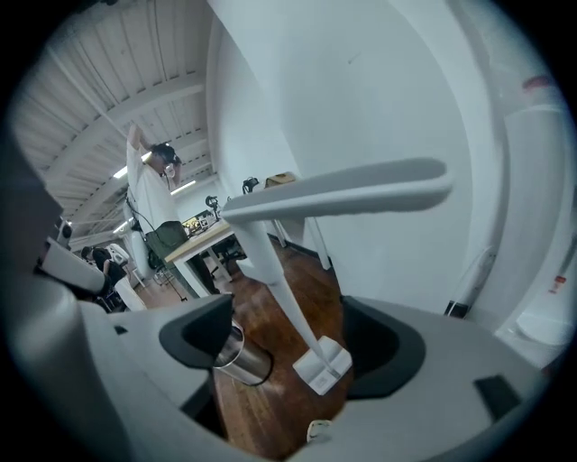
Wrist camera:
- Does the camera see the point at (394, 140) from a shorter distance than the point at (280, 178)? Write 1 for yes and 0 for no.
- 1
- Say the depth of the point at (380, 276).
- 43.3 cm
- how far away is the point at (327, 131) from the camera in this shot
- 33.9 cm
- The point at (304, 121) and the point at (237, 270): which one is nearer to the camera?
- The point at (304, 121)
